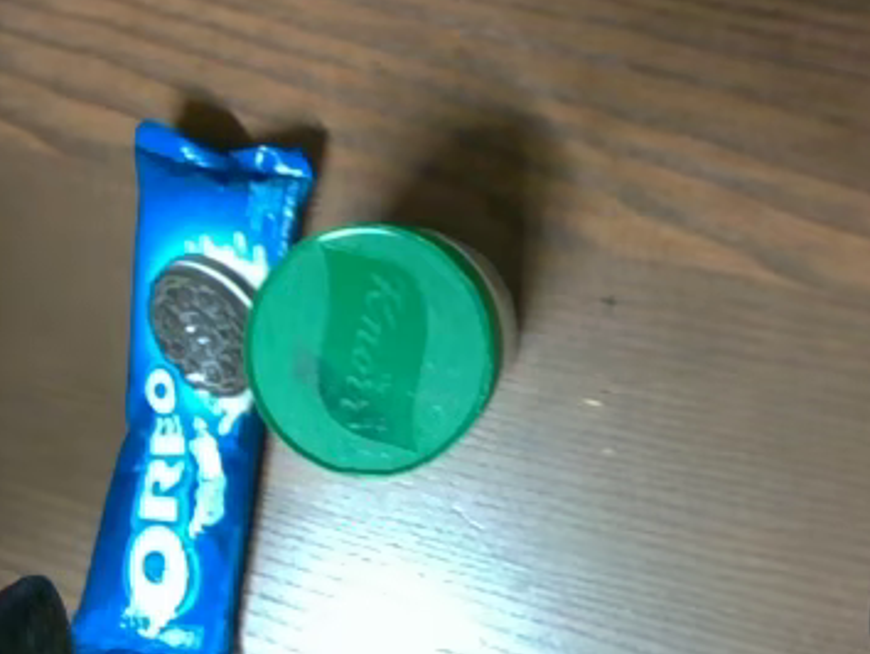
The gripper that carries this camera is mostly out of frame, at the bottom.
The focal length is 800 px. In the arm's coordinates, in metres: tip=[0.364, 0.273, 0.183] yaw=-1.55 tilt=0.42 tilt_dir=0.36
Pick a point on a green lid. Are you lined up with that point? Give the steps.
Green lid: pixel (374, 342)
Spot straight below the gripper: (534, 424)
Error right in the image ≈ -0.036 m
Error up in the image ≈ 0.032 m
Image right, in the arm's axes = (cos(yaw), sin(yaw)) = (cos(-1.55), sin(-1.55)) = (0.021, -1.000)
Image up, in the arm's axes = (-sin(yaw), cos(yaw)) = (1.000, 0.021)
Move = error right × image right + error up × image up = -0.036 × (0.021, -1.000) + 0.032 × (1.000, 0.021) = (0.031, 0.037) m
Goal = tip + move = (0.364, 0.273) + (0.031, 0.037) = (0.395, 0.310) m
Length of the move = √(0.031² + 0.037²) = 0.048 m
Lined up (within 0.02 m)? 0.048 ≥ 0.02, so no
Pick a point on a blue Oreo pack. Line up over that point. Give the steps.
Blue Oreo pack: pixel (222, 200)
Spot straight below the gripper: (534, 424)
Error right in the image ≈ -0.102 m
Error up in the image ≈ 0.076 m
Image right, in the arm's axes = (cos(yaw), sin(yaw)) = (cos(-1.55), sin(-1.55)) = (0.021, -1.000)
Image up, in the arm's axes = (-sin(yaw), cos(yaw)) = (1.000, 0.021)
Move = error right × image right + error up × image up = -0.102 × (0.021, -1.000) + 0.076 × (1.000, 0.021) = (0.074, 0.104) m
Goal = tip + move = (0.364, 0.273) + (0.074, 0.104) = (0.438, 0.377) m
Length of the move = √(0.074² + 0.104²) = 0.128 m
Lined up before the move (within 0.02 m)? 0.128 ≥ 0.02, so no
